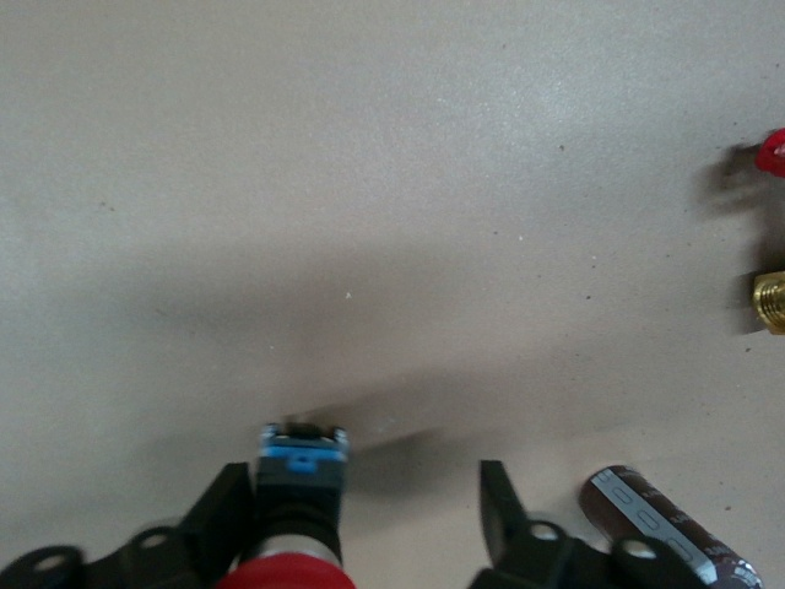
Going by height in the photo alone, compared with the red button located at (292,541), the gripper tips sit higher.
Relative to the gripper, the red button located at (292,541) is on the left.
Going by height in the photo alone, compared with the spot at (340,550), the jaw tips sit higher.
